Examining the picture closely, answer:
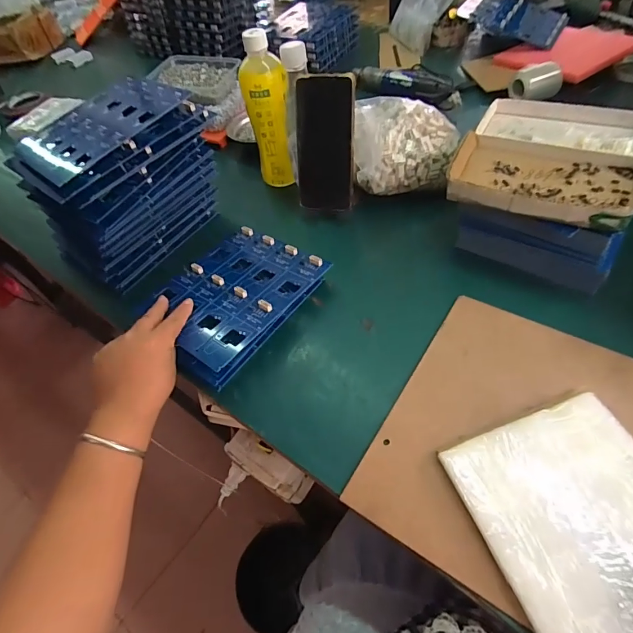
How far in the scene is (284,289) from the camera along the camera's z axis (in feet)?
1.562

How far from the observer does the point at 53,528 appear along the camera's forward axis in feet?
0.995

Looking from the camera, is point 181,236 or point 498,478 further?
point 181,236

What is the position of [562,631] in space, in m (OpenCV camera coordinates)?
(0.166, 0.212, 0.273)

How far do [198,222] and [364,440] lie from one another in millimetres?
413

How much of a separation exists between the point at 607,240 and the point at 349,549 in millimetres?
435

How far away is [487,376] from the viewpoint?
1.340 ft

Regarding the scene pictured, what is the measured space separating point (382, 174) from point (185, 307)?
0.316 meters

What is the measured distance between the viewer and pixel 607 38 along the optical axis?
0.701m

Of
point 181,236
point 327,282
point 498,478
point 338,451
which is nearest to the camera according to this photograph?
point 498,478

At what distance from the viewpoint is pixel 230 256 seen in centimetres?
53.1

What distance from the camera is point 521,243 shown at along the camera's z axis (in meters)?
0.460

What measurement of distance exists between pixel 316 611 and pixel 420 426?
9.47 inches

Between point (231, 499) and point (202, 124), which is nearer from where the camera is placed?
point (202, 124)

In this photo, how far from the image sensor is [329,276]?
525 millimetres

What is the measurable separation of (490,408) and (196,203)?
46.2cm

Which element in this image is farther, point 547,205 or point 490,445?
point 547,205

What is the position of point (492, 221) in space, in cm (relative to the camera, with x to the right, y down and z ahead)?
(20.3, -11.0, 46.7)

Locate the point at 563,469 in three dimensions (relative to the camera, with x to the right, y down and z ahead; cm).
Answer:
(20.2, 12.5, 33.1)

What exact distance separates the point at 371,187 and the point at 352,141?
0.069 m

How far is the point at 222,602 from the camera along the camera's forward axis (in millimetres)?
991

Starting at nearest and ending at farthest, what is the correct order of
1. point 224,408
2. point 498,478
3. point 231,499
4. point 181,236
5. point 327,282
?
1. point 498,478
2. point 224,408
3. point 327,282
4. point 181,236
5. point 231,499

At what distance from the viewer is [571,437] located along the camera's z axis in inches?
13.59
